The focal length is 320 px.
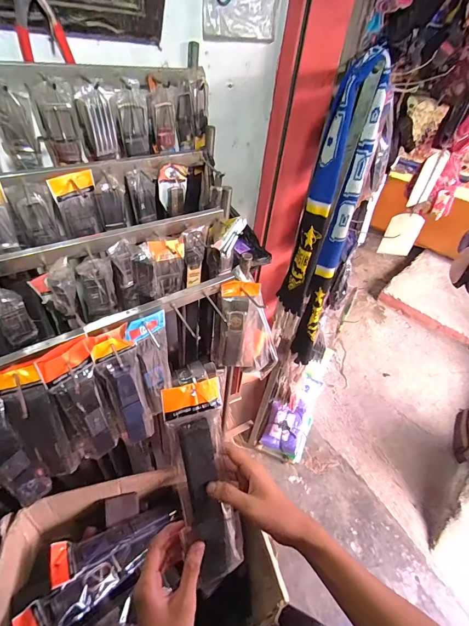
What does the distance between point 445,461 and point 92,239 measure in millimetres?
2137

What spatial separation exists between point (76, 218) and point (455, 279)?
235.3 centimetres

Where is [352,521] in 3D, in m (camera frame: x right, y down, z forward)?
(0.527, 0.931, 1.425)

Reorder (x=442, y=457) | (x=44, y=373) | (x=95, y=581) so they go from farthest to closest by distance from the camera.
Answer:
(x=442, y=457) > (x=95, y=581) > (x=44, y=373)

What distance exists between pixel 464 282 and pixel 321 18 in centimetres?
185.0

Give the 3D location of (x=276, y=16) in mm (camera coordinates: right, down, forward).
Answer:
(97, -685, 738)

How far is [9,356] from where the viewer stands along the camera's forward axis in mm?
502

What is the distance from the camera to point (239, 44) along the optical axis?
2.368ft

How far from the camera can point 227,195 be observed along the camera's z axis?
27.42 inches

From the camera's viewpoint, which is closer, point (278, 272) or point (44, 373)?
point (44, 373)

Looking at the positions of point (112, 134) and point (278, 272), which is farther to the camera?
point (278, 272)

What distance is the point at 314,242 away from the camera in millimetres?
778

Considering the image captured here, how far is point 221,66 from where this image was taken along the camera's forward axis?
74.5 centimetres

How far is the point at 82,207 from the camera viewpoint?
0.625 m

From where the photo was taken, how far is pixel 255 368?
0.828m

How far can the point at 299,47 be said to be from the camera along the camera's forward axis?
0.771 m

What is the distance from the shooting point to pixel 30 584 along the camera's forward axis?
0.762 metres

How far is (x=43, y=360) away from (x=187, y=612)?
388 millimetres

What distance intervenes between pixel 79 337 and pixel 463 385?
90.73 inches

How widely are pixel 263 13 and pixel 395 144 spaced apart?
2.007 meters

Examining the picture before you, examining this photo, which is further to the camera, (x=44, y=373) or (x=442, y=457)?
(x=442, y=457)

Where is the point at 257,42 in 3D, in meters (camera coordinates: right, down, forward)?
(0.053, -0.627, 0.740)

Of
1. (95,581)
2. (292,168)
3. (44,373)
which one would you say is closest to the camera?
(44,373)
